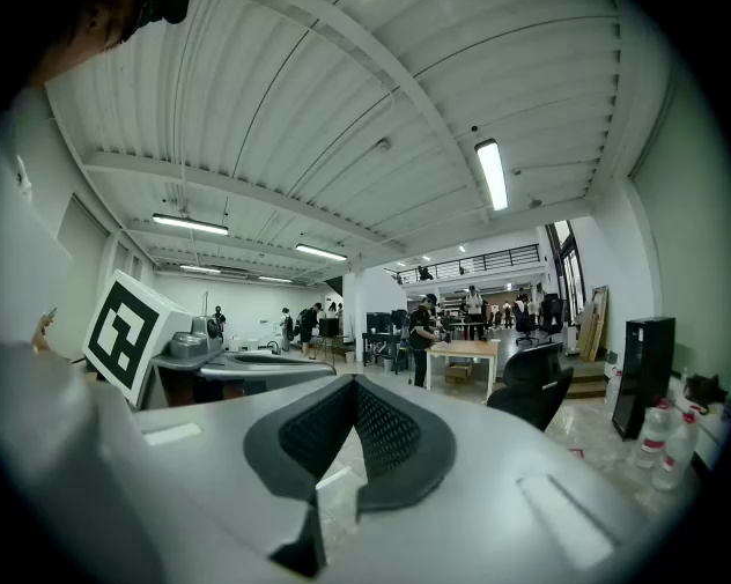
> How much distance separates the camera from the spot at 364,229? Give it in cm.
about 324.4 cm
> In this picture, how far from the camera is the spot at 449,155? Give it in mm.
about 1527 mm
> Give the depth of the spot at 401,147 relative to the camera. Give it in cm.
about 147.6 cm
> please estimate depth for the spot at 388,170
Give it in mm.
about 1819 mm
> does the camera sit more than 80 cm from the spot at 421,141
yes
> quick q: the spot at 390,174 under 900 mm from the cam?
no
